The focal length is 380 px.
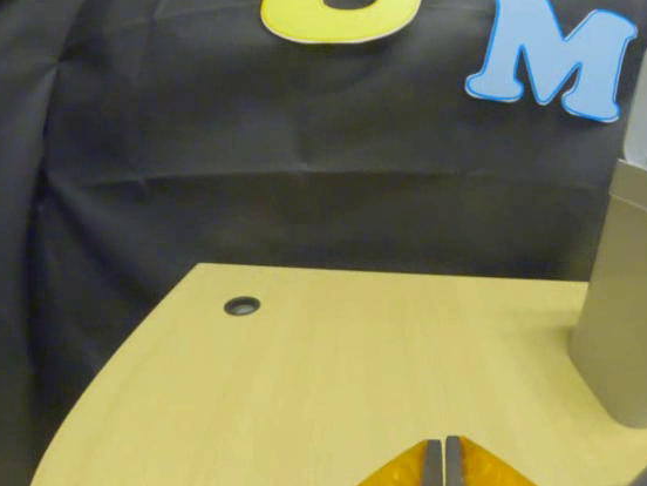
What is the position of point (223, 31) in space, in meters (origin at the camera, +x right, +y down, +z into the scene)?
(-0.249, -0.494, 0.649)

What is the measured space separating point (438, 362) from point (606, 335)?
8.32 inches

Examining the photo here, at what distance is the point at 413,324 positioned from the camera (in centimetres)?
51.2

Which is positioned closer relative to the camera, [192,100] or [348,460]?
[348,460]

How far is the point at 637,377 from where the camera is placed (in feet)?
0.841

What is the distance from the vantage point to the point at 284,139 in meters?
0.705

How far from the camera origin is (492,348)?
44.2cm

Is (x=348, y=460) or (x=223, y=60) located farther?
(x=223, y=60)

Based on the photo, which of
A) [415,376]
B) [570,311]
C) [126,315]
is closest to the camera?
[415,376]

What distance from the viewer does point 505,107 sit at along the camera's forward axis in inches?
25.43

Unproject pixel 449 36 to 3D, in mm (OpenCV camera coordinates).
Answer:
(209, -477, 617)

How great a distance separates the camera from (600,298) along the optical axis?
13.44 inches

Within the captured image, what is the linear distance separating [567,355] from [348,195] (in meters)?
0.508

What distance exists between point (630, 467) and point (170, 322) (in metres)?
0.626

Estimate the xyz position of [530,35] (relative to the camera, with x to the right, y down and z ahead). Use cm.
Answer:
(37.5, -51.1, 58.1)

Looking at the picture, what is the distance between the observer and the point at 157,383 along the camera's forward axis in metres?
0.397

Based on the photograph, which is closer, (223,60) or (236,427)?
(236,427)

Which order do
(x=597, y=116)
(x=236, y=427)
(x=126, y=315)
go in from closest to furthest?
1. (x=236, y=427)
2. (x=597, y=116)
3. (x=126, y=315)

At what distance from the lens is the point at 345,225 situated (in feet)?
2.443

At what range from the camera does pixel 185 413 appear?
0.352m

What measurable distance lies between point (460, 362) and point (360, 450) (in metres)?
0.192

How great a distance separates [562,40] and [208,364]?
3.026 ft

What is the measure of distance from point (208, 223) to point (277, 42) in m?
0.430
